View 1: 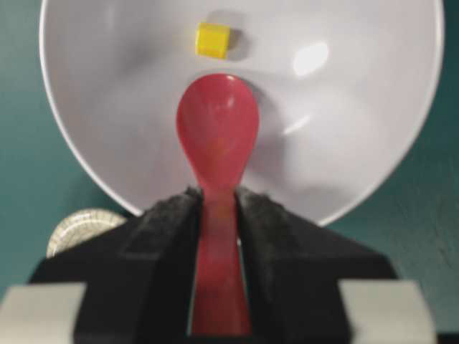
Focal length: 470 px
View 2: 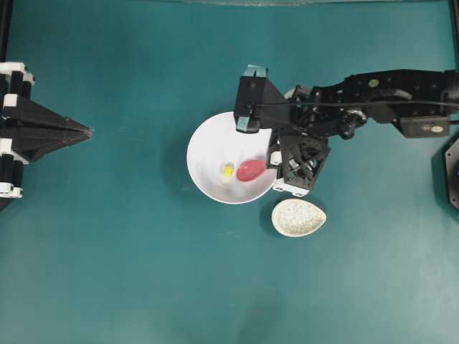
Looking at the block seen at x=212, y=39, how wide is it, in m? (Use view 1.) About 0.016 metres.
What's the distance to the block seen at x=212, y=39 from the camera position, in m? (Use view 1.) About 0.224 metres.
